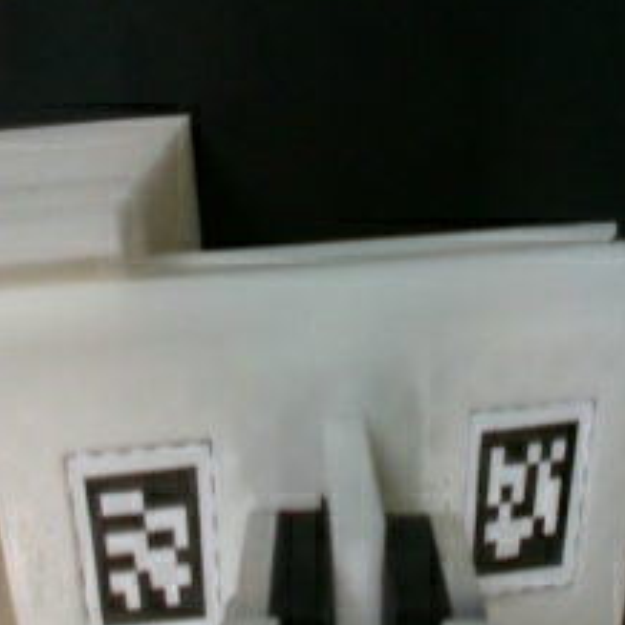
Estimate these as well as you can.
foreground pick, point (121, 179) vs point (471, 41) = point (121, 179)
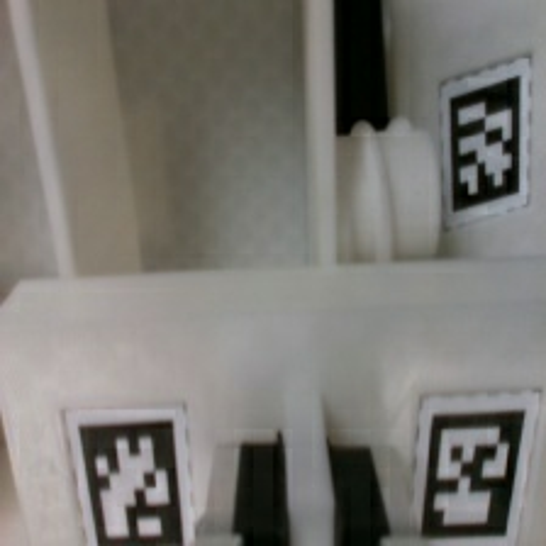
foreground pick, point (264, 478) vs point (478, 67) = point (264, 478)
